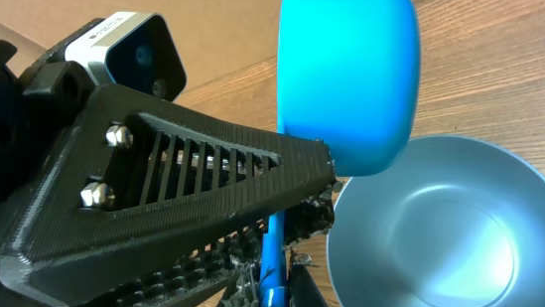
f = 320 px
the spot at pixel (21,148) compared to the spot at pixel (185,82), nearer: the spot at pixel (21,148)
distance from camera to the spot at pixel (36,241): 6.7 cm
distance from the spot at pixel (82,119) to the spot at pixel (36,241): 3.8 cm
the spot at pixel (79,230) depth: 7.0 cm
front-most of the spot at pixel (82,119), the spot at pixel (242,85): the spot at pixel (82,119)
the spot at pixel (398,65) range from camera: 9.8 cm
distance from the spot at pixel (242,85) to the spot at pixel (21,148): 55.5 cm
